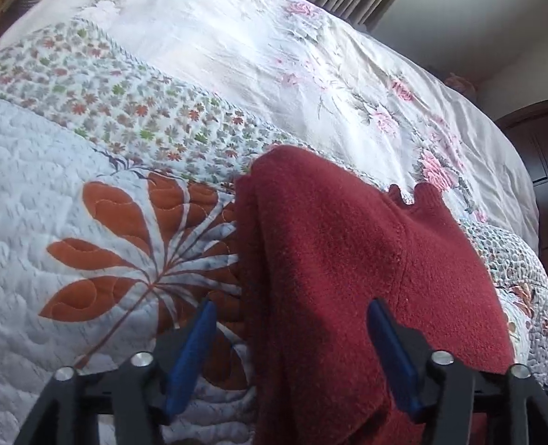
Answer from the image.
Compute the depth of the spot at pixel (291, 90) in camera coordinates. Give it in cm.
I'd say 57.3 cm.

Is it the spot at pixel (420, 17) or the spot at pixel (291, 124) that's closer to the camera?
The spot at pixel (291, 124), it seems.

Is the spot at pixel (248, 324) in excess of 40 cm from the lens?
Nope.

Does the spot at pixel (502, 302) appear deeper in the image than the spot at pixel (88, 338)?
Yep.

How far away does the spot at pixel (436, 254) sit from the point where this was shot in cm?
Maybe 19.7 cm.

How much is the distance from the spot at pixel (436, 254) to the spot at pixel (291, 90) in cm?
About 49.6 cm apart.

